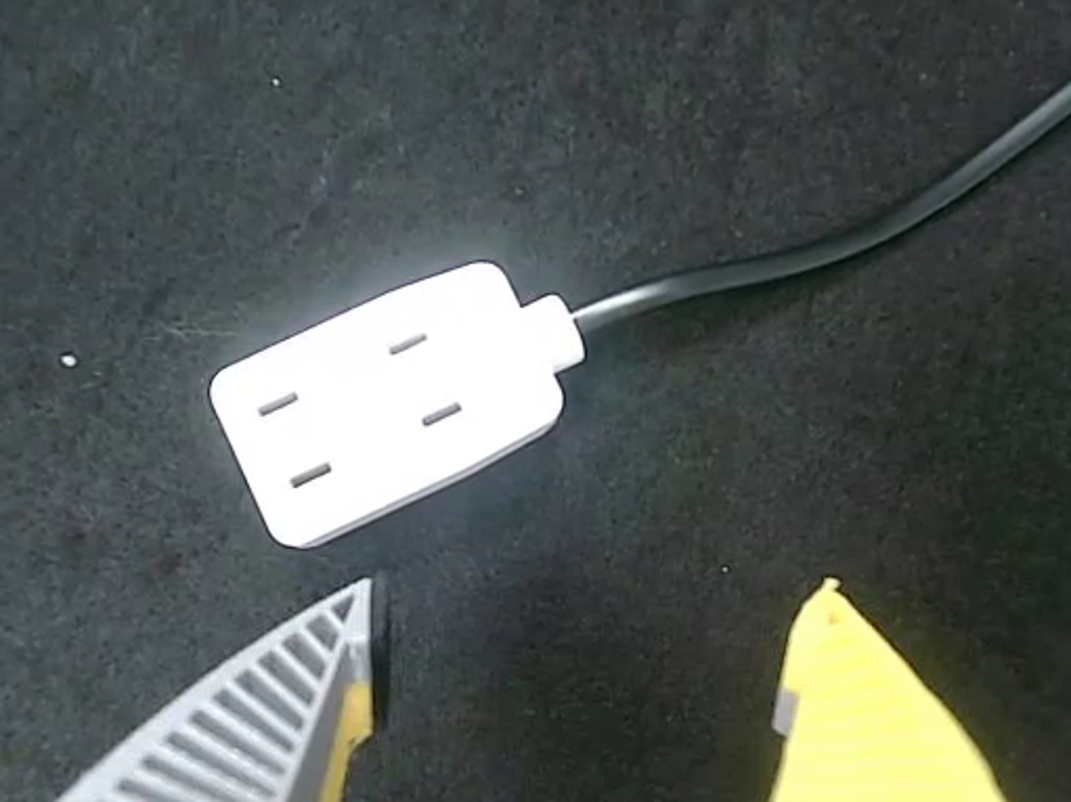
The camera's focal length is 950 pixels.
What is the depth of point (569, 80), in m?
0.17
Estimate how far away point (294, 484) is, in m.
0.14
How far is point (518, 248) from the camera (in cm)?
16.3
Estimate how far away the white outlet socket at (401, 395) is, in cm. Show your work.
Real size: about 5.7 cm
Edge pixels: (242, 469), (575, 316)
Apparent size = sqrt((575 - 242)^2 + (469 - 316)^2) = 366 px
Depth = focal length * real size / apparent size = 950 * 5.7 / 366 = 14.8 cm
